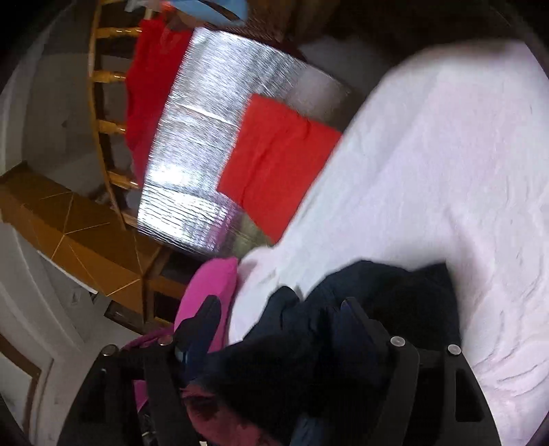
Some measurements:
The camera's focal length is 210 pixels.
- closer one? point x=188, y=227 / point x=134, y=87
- Point x=134, y=87.
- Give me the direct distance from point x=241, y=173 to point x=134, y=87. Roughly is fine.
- Approx. 0.62m.
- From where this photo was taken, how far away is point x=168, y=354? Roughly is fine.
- Approx. 0.06m.
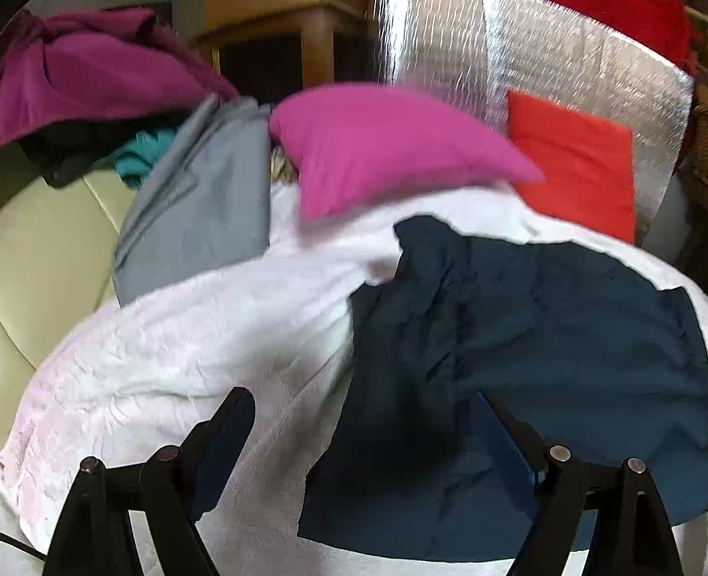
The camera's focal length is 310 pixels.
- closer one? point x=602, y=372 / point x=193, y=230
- Point x=602, y=372.
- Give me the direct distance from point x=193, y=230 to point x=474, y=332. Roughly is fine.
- Approx. 0.39m.
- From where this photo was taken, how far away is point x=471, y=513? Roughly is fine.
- Approx. 0.12m.
